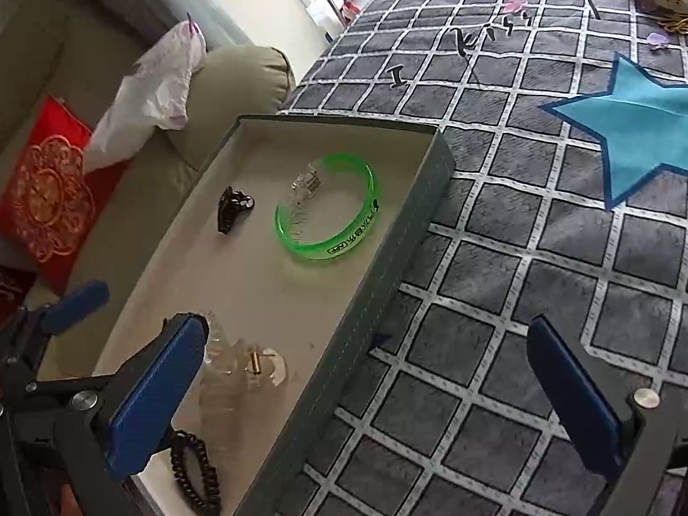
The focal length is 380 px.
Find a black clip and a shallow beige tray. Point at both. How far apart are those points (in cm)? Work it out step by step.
Black clip: pixel (234, 203), depth ≈ 30.0 cm
Shallow beige tray: pixel (272, 299), depth ≈ 24.5 cm
Offset in the image plane ≈ 7.8 cm
Depth offset = 30.0 − 24.5 = 5.5 cm
Distance = √(offset in the image plane² + depth offset²) = √(7.8² + 5.5²) = 9.5 cm
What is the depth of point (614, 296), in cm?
15.3
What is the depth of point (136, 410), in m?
0.066
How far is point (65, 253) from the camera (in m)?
0.711
